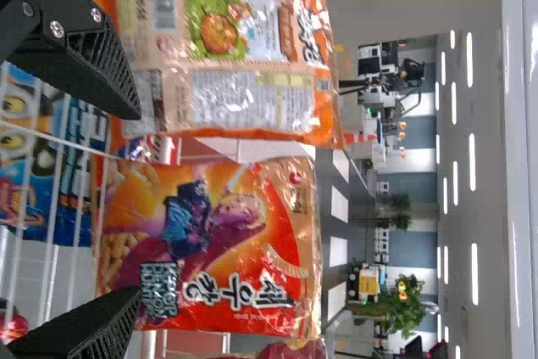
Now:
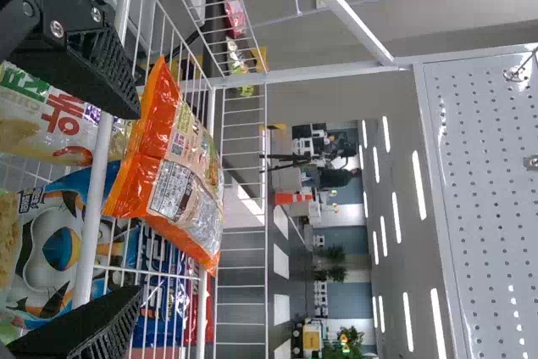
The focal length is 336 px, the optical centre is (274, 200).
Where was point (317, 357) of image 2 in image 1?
[372, 301]
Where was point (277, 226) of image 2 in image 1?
[337, 168]
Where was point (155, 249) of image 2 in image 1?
[93, 127]
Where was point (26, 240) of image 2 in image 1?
out of view
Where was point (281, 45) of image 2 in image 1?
out of view
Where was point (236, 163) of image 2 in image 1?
hidden
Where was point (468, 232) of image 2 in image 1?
out of view
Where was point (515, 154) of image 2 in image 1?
out of view
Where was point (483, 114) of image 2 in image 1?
out of view
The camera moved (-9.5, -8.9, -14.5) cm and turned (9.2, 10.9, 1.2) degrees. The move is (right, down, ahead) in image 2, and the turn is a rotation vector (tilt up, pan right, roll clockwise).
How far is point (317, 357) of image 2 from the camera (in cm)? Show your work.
Match in image 1: (372, 301)
Lens distortion: small
With the camera's turn undone = (372, 301) rotated by (-9.2, -10.9, -1.2) degrees = (312, 357)
Disparity in x = 312 - 317 = -5 px, too small to triangulate
Estimated depth ~ 734.6 cm
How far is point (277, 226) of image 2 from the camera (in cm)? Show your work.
Match in image 1: (337, 168)
Lens distortion: small
With the camera's turn undone = (337, 168) rotated by (-9.2, -10.9, -1.2) degrees = (272, 222)
Disparity in x = 272 - 277 = -5 px, too small to triangulate
Estimated depth ~ 662.2 cm
